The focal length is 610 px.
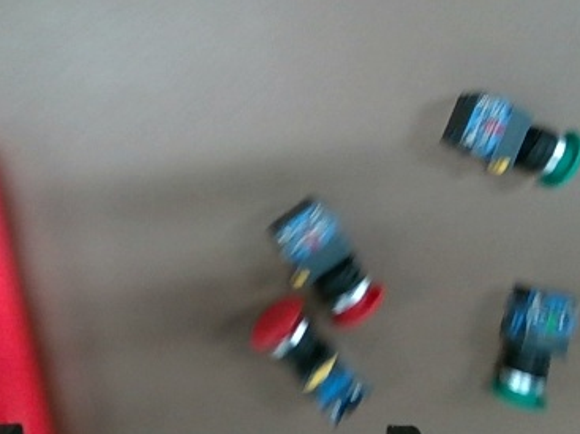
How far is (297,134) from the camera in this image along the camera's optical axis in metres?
0.387

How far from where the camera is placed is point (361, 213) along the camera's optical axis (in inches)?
15.93

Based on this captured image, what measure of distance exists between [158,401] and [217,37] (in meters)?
0.237

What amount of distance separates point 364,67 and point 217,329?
0.193m

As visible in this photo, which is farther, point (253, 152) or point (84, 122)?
point (253, 152)

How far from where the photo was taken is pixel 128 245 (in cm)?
37.8

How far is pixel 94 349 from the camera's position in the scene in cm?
38.5

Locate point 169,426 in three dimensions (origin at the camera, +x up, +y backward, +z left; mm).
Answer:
(-140, -405, 80)

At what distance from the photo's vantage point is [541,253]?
434 mm

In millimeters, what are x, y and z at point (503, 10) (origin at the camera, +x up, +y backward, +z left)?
(132, -398, -135)

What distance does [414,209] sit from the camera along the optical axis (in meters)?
0.411

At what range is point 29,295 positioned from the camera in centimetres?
37.2

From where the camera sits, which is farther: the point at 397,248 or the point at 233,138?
the point at 397,248

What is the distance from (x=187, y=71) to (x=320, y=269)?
14.5 centimetres

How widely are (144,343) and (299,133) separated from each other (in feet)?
0.549

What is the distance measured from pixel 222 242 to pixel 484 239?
0.178 meters

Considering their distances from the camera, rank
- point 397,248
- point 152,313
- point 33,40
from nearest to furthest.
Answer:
point 33,40 → point 152,313 → point 397,248

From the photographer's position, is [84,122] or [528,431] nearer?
[84,122]

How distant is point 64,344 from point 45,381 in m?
0.028

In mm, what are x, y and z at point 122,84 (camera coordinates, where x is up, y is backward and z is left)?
(80, -360, 101)

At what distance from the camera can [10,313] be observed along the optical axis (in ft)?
1.133

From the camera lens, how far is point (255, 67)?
374 mm

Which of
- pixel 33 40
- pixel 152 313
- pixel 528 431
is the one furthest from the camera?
pixel 528 431
